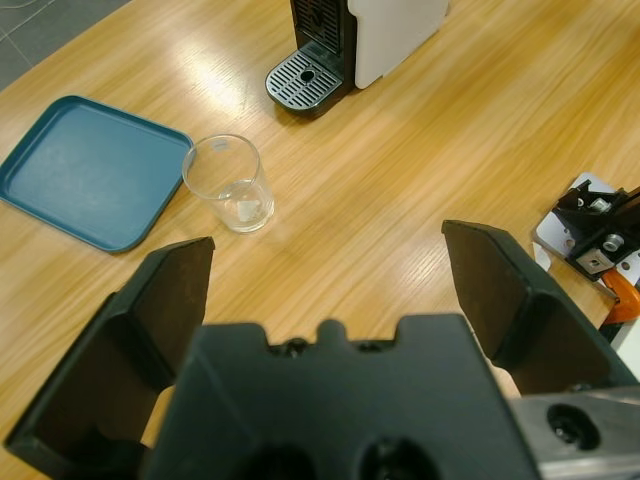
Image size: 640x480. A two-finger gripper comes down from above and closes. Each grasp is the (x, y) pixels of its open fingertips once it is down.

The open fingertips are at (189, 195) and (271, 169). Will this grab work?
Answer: Yes

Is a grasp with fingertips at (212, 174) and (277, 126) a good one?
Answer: No

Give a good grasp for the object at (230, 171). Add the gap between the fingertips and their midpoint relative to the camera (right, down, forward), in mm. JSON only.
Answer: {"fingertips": [[189, 200], [267, 157]], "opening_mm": 90, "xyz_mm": [-99, -83, 304]}

